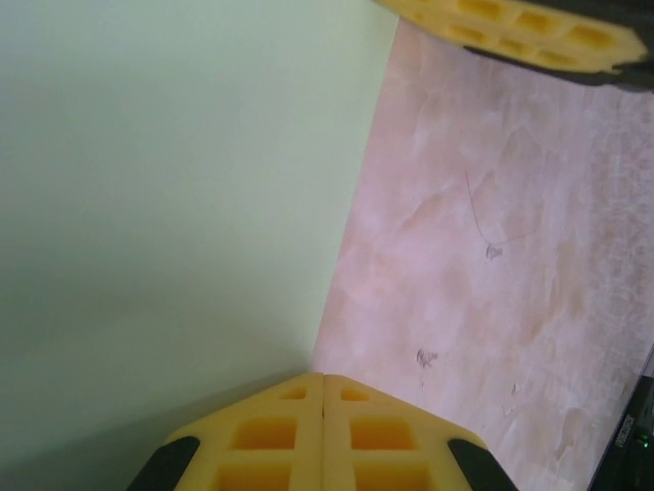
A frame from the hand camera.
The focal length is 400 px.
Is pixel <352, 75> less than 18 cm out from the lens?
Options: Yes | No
Yes
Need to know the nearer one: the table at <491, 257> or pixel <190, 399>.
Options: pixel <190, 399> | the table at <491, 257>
pixel <190, 399>
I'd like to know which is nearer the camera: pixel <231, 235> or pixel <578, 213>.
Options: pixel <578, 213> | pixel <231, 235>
pixel <231, 235>
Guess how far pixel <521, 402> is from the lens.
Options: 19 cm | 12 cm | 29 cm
19 cm
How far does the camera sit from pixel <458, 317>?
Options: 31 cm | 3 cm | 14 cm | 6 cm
14 cm
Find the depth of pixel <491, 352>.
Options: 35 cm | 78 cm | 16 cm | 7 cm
16 cm
